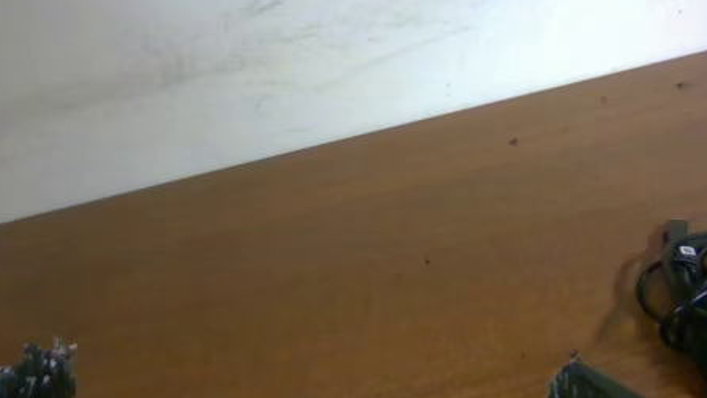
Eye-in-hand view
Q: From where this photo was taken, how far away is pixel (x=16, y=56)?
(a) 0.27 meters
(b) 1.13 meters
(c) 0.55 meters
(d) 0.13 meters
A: c
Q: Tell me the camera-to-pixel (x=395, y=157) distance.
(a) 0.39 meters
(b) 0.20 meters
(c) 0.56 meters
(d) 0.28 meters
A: c
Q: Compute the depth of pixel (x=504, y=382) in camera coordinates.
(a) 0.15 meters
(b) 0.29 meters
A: b
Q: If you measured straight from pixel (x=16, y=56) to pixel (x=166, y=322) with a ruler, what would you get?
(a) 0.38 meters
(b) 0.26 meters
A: a
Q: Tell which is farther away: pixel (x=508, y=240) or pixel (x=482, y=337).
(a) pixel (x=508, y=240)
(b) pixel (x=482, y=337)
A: a
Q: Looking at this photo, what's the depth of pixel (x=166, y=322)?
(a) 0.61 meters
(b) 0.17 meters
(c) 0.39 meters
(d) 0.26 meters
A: c
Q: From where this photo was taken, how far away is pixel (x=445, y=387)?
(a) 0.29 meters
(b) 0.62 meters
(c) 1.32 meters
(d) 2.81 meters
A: a
